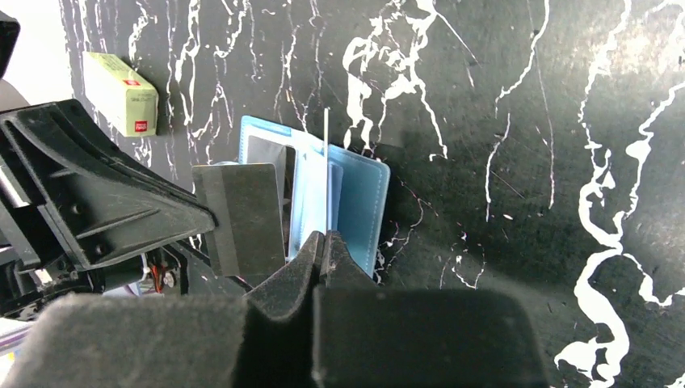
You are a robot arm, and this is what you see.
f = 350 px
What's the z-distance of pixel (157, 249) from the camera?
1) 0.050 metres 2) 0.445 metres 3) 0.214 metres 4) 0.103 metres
2
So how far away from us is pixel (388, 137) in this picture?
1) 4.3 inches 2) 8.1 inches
2
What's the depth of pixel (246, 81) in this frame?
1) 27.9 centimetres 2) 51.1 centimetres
1
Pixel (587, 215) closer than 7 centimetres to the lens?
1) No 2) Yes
1
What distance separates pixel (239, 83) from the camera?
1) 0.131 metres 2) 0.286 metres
2
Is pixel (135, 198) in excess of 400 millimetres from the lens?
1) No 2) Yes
1
